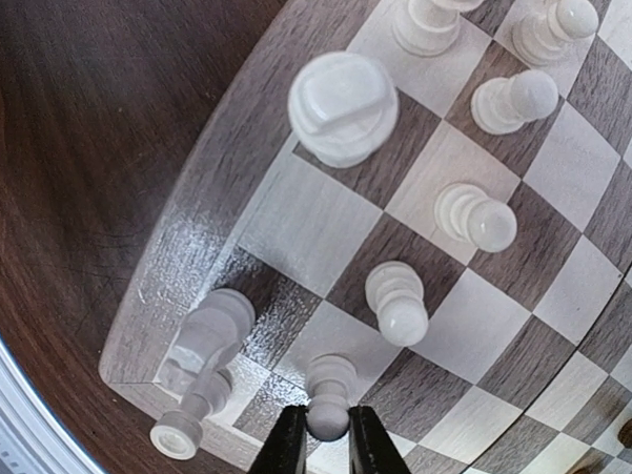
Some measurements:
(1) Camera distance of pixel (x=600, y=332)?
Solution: Approximately 4 in.
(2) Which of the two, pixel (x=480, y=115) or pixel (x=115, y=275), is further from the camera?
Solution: Pixel (x=115, y=275).
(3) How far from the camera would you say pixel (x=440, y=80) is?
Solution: Approximately 3 in.
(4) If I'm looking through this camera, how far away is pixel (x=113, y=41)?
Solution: Approximately 4 in.
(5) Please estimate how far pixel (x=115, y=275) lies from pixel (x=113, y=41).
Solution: Approximately 4 in.
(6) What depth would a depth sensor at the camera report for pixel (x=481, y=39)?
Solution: Approximately 3 in.
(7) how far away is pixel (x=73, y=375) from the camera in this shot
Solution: Approximately 6 in.
